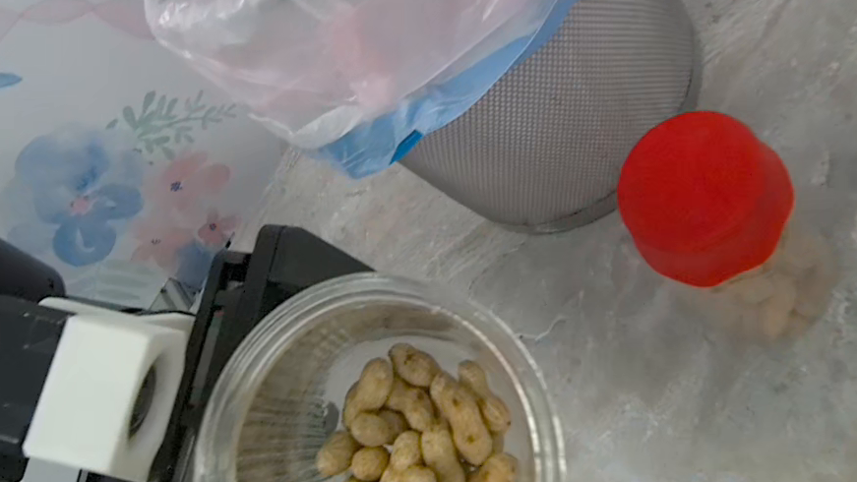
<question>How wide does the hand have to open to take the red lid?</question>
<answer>6.8 centimetres.</answer>
